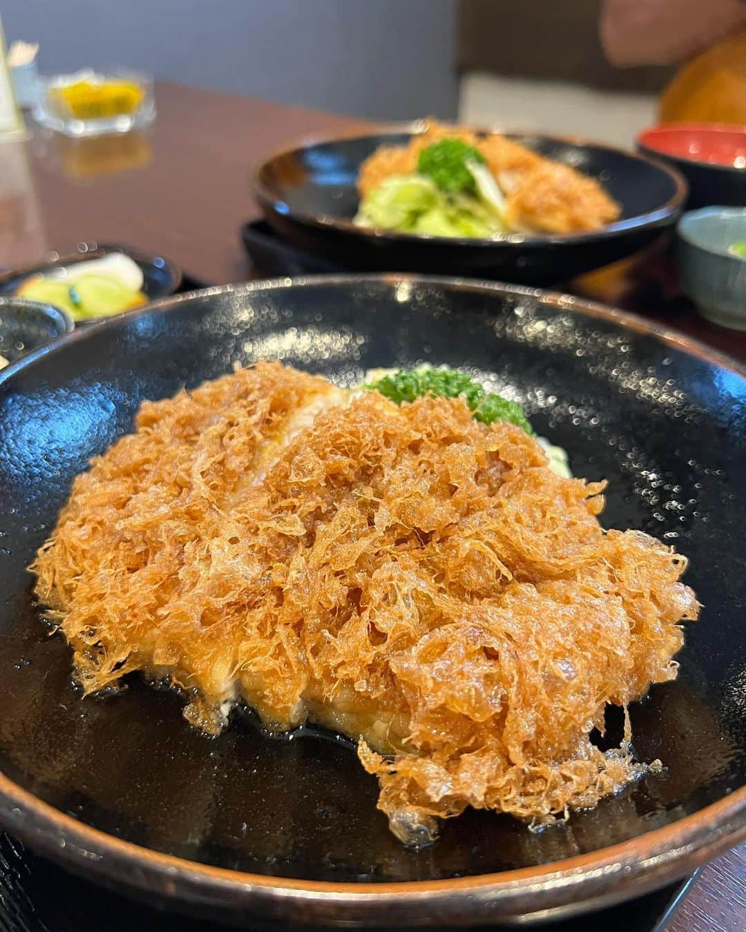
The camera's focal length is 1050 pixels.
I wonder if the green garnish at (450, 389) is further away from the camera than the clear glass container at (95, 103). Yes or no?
No.
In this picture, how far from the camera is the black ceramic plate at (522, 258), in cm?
47.3 cm.
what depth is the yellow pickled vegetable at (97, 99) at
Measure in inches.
31.0 in.
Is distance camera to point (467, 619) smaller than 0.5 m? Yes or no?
Yes.
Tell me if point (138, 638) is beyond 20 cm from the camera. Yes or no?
Yes.
